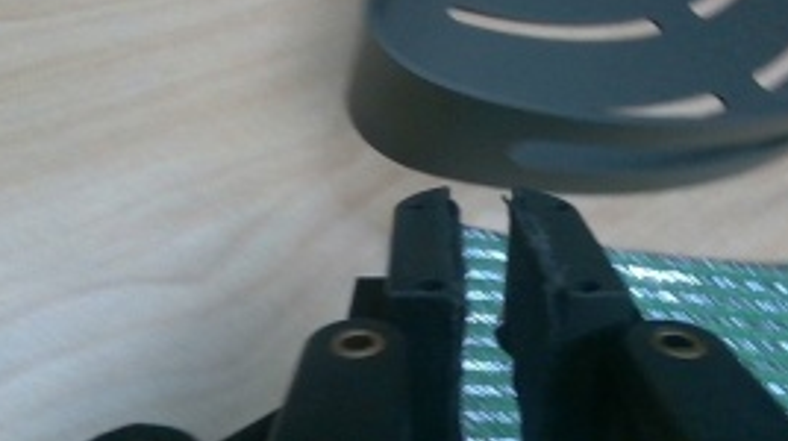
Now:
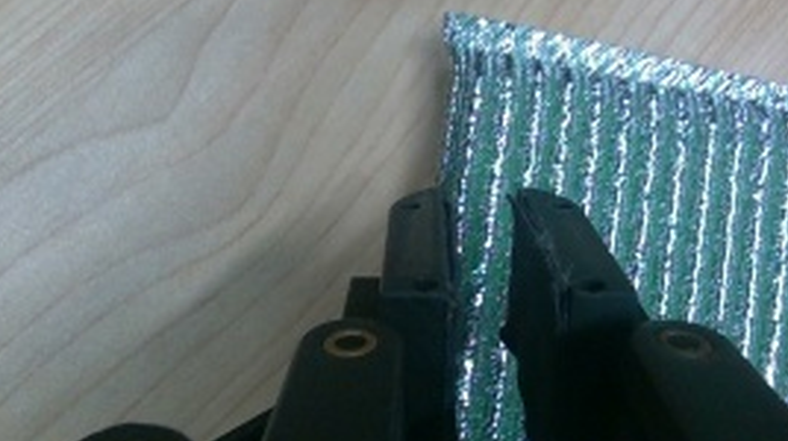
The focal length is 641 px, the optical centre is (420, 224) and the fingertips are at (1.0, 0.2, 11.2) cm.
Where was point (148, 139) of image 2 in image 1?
[184, 293]
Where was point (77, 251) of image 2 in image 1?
[95, 366]
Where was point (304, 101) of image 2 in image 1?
[310, 294]
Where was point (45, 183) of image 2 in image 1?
[91, 306]
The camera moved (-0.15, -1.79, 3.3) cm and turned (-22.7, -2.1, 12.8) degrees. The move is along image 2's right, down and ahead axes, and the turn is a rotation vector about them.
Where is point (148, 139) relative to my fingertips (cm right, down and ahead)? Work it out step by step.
Match in image 1: (184, 293)
Lens distortion: small
Without the rotation = (184, 293) rotated by (22.7, 2.1, -12.8) degrees = (198, 86)
Shift in y = 86 − 139 = -53 px
Pixels from centre = 86 − 224 = -138 px
Depth = (focal length × move down − pixels from centre × move ahead) ÷ shift = (641 × (-1.79) − (-138) × 3.3) ÷ (-53) = (-1147.39 − (-455.4)) ÷ (-53) = -691.99 ÷ (-53) = 13.1 cm
Right of the camera = (x − centre x) × depth ÷ focal length = (148 − 420) × 13.1 ÷ 641 = -5.6 cm
Down from the camera = (y − centre y) × depth ÷ focal length = (139 − 224) × 13.1 ÷ 641 = -1.7 cm
From the fingertips = (right, down, depth) − fingertips = (-5.6, -1.7, 13.1) − (1.0, 0.2, 11.2) = (-6.6, -1.9, 1.9) cm
Between the fingers? no
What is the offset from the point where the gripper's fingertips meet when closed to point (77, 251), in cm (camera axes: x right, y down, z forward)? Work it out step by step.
Match in image 1: (95, 366)
Lens distortion: small
Without the rotation = (95, 366) rotated by (22.7, 2.1, -12.8) degrees = (142, 174)
Shift in y = 174 − 251 = -77 px
Pixels from centre = 174 − 224 = -50 px
Depth = (focal length × move down − pixels from centre × move ahead) ÷ shift = (641 × (-1.79) − (-50) × 3.3) ÷ (-77) = (-1147.39 − (-165)) ÷ (-77) = -982.39 ÷ (-77) = 12.8 cm
Right of the camera = (x − centre x) × depth ÷ focal length = (77 − 420) × 12.8 ÷ 641 = -6.8 cm
Down from the camera = (y − centre y) × depth ÷ focal length = (251 − 224) × 12.8 ÷ 641 = 0.5 cm
From the fingertips = (right, down, depth) − fingertips = (-6.8, 0.5, 12.8) − (1.0, 0.2, 11.2) = (-7.8, 0.3, 1.6) cm
Between the fingers? no
